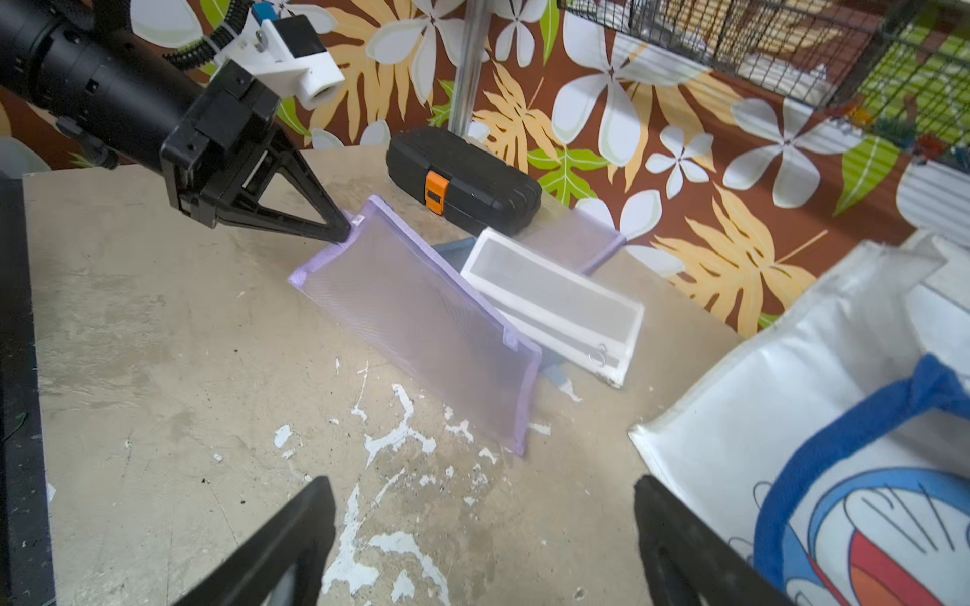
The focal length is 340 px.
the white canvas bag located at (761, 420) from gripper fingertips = 0.25 m
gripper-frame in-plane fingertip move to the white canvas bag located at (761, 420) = 0.20 m to the right, 0.09 m down
